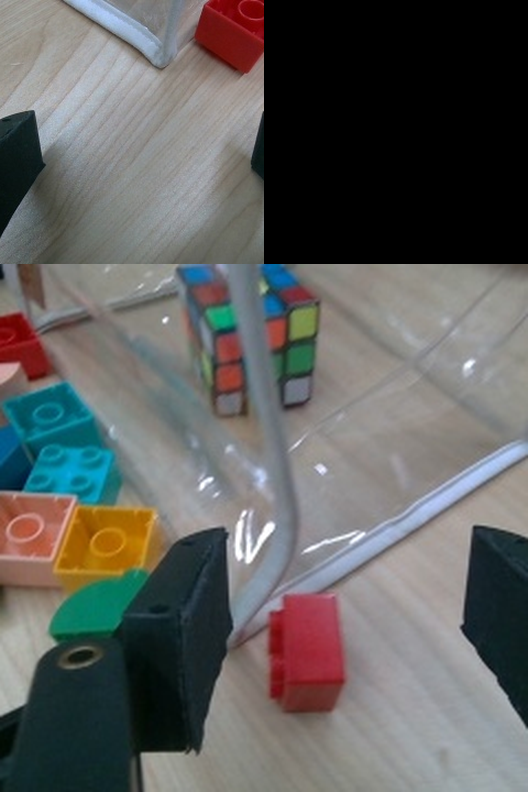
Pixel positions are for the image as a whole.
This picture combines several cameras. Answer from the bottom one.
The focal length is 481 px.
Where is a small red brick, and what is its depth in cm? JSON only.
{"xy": [307, 652], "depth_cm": 15.3}
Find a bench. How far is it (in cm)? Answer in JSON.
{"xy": [524, 518], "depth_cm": 23.8}
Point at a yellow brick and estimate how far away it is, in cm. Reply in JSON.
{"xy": [109, 544], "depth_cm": 18.7}
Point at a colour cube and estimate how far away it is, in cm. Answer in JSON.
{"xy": [298, 357], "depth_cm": 24.6}
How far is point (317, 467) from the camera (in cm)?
24.5
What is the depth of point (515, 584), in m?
0.081
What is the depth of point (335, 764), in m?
0.163
